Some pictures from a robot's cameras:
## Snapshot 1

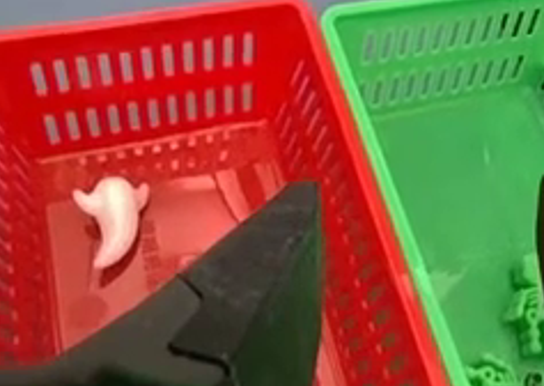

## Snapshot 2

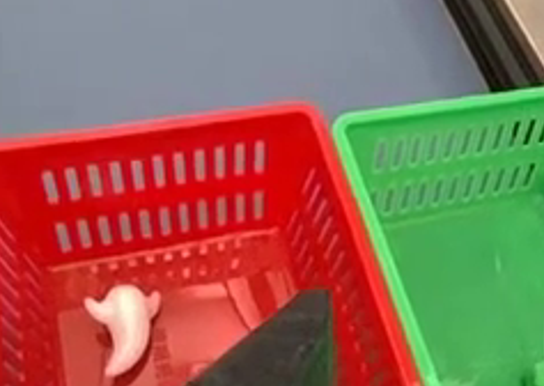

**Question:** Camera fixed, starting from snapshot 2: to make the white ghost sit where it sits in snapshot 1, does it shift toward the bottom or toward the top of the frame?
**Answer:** toward the top

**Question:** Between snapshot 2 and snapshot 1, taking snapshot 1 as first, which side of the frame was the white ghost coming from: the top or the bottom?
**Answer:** the top

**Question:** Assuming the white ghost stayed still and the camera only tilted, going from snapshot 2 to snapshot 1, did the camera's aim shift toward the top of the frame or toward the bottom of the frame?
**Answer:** toward the bottom of the frame

